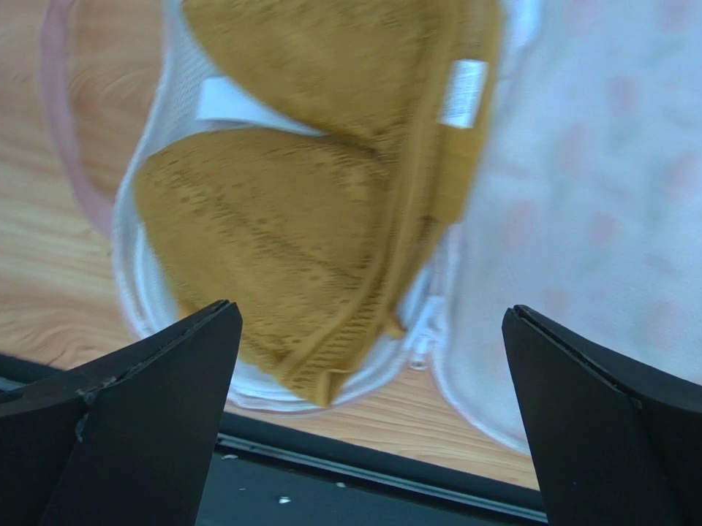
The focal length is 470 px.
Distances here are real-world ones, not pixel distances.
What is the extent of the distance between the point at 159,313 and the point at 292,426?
0.344 feet

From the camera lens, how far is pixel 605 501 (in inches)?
3.26

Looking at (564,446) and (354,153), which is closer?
(564,446)

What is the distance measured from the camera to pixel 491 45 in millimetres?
222

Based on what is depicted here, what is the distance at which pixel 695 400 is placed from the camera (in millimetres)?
71

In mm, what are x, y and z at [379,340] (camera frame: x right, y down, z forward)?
(17, 44, 270)

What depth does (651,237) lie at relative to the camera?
0.26 metres

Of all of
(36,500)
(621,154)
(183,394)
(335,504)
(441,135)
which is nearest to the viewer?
(36,500)

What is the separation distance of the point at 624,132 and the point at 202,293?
0.24 m

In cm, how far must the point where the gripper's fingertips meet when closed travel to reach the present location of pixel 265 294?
10.2

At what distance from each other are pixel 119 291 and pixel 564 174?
269mm

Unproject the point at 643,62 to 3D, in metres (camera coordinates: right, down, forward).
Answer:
(0.157, -0.108, 0.243)

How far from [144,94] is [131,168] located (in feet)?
0.16

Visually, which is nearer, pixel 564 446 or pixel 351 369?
pixel 564 446

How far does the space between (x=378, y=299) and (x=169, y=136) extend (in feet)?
0.48

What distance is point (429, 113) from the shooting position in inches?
9.00

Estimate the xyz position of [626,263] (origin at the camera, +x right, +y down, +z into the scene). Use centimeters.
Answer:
(15.6, 0.0, 25.9)

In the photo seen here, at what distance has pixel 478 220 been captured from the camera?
0.867 ft

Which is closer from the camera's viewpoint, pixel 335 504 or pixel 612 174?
pixel 612 174

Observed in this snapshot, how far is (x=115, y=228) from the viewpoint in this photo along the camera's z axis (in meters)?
0.28

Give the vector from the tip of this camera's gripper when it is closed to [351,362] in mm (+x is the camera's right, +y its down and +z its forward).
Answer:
(-6, 35, 93)

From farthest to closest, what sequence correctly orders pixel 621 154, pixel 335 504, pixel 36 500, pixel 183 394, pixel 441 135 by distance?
1. pixel 335 504
2. pixel 621 154
3. pixel 441 135
4. pixel 183 394
5. pixel 36 500

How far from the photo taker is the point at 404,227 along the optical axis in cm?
23.2

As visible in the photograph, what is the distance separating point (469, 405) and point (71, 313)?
25.0 cm

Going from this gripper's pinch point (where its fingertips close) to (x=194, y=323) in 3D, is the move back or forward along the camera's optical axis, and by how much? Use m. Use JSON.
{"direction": "back", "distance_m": 0.025}

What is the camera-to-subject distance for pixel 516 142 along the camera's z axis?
256mm

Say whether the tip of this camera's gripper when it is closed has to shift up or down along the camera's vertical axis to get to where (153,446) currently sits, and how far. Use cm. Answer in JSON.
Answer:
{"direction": "down", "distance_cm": 2.0}
